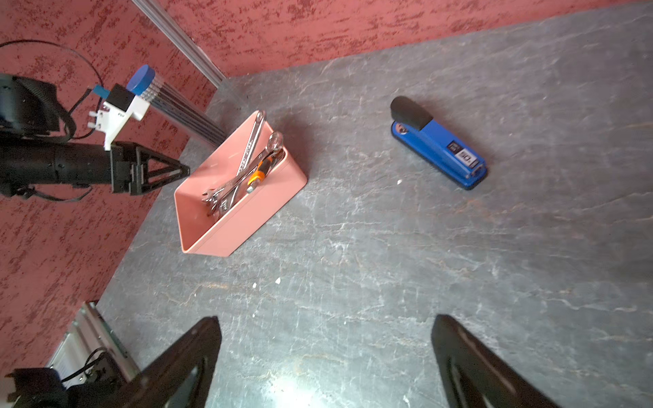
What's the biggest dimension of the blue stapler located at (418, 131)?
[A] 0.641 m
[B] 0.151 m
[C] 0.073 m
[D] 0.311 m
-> [B] 0.151 m
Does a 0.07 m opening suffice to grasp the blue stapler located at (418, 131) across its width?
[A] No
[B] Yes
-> [B] Yes
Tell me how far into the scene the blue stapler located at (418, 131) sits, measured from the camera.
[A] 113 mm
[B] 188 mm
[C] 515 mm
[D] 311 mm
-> [D] 311 mm
